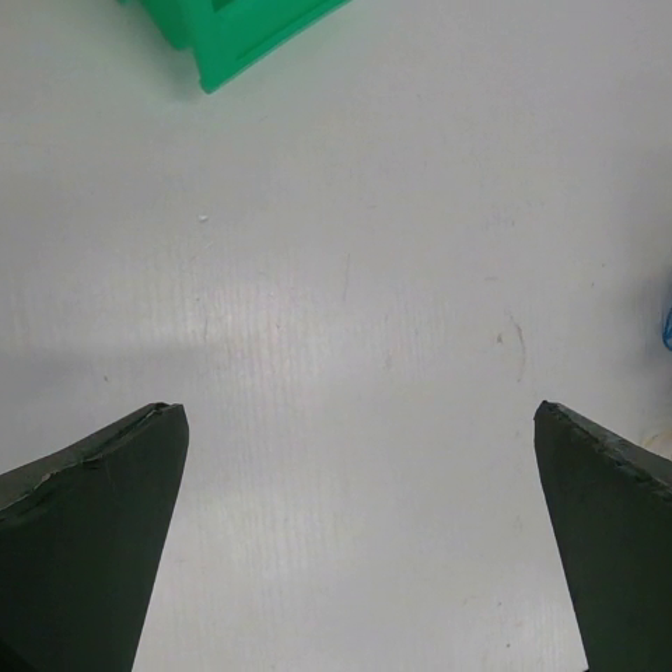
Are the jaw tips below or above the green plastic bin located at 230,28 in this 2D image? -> In the 2D image, the jaw tips are below the green plastic bin located at 230,28.
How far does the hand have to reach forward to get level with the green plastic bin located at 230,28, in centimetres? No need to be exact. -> Roughly 16 centimetres ahead of the tips.
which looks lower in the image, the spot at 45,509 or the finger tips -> In the image, the spot at 45,509 appears lower than the finger tips.
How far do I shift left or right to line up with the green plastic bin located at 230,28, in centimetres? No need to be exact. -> That's 5 centimetres to the left.
